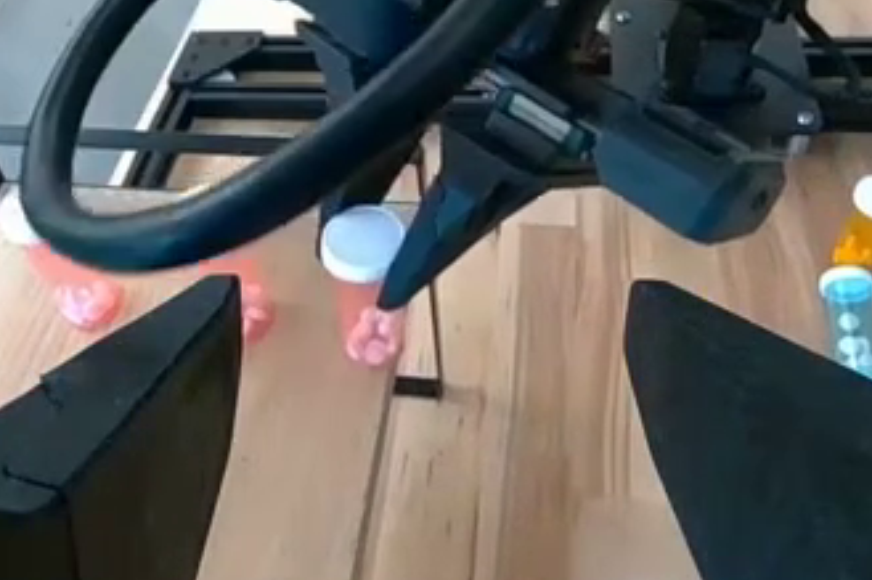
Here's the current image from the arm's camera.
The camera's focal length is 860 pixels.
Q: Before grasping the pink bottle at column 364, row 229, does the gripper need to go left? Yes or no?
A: yes
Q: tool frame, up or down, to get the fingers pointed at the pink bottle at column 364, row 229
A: down
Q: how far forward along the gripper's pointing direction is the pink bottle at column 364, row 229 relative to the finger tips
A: about 16.3 cm
